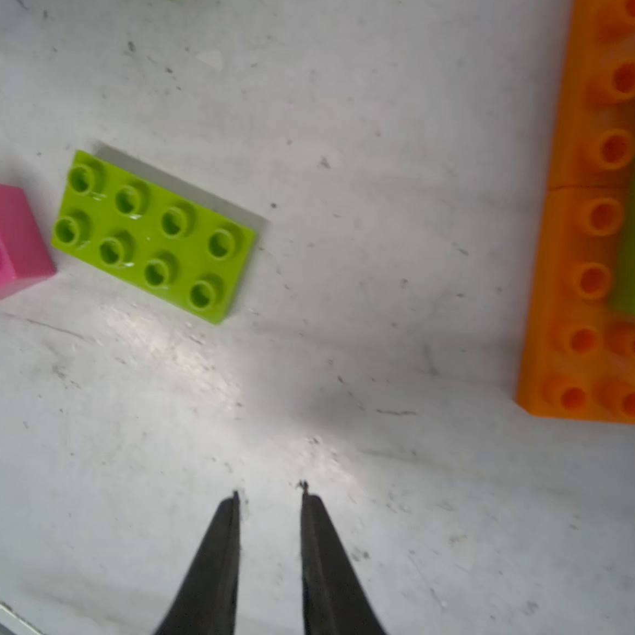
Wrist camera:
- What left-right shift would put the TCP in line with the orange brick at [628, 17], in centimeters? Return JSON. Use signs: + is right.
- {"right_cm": 8.8}
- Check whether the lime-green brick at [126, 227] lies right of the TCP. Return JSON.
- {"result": false}
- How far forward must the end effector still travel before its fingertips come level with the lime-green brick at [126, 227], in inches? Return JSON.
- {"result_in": 2.2}
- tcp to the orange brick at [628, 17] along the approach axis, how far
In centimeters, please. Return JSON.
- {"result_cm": 5.0}
